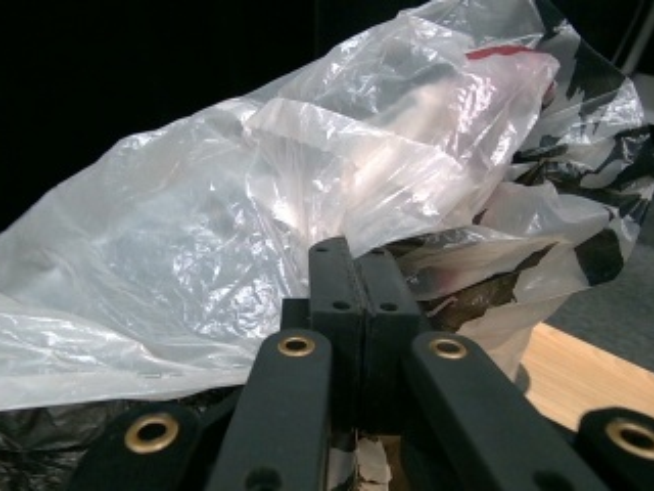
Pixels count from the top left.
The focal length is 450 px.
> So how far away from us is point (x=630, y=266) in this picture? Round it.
roughly 55 inches
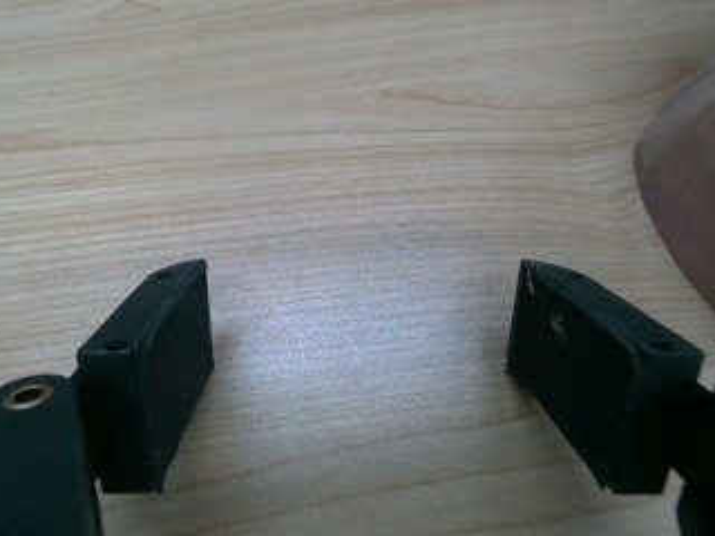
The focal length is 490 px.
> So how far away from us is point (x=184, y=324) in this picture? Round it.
roughly 3 inches
